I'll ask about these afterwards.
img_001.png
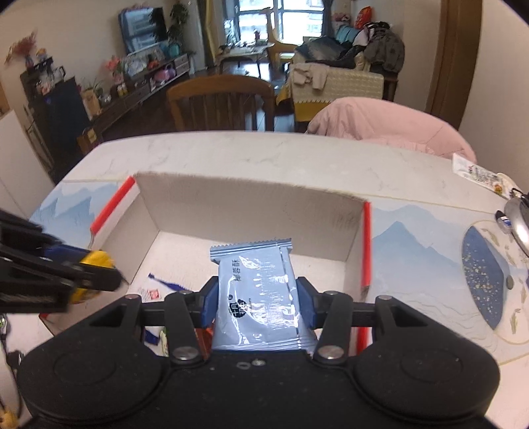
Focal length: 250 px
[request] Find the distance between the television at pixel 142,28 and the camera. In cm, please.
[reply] It's 248.8 centimeters away.
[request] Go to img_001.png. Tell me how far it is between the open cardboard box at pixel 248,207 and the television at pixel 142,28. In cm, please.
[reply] 407.6 centimeters or so.
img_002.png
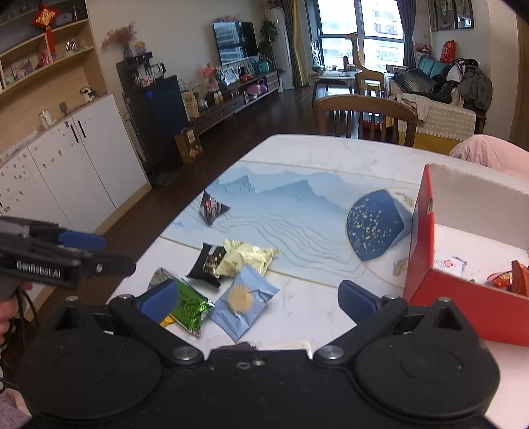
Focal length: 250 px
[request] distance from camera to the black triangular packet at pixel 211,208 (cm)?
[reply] About 43.3 centimeters from the camera.
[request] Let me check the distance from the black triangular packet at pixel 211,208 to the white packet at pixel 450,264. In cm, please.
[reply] My estimate is 39.8 centimeters.
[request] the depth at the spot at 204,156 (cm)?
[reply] Approximately 242.7 centimeters.
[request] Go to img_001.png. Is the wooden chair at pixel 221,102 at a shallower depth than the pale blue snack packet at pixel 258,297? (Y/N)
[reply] N
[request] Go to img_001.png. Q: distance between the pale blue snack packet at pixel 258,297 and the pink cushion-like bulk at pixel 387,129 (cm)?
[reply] About 62.6 centimeters.
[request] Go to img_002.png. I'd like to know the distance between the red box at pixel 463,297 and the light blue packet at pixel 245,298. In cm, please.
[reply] My estimate is 24.2 centimeters.
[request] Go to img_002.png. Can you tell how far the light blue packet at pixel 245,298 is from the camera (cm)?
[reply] I'd estimate 28.0 centimeters.
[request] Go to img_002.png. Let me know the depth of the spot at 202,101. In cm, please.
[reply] 266.2 centimeters, roughly.
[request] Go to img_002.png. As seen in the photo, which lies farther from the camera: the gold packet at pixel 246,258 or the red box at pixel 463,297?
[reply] The gold packet sits farther back.
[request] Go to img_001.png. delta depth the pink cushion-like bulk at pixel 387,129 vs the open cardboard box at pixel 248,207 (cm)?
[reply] The gap is 28.9 centimeters.
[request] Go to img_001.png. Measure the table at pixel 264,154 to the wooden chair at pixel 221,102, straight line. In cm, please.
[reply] Around 64.6 centimeters.
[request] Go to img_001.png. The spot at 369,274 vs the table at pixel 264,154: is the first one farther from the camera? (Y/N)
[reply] N
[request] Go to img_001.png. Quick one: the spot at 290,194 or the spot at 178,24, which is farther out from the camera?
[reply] My answer is the spot at 178,24.
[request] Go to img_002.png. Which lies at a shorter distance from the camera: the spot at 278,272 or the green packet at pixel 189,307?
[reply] That's the green packet at pixel 189,307.
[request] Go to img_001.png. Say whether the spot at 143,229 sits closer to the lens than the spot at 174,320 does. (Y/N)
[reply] N
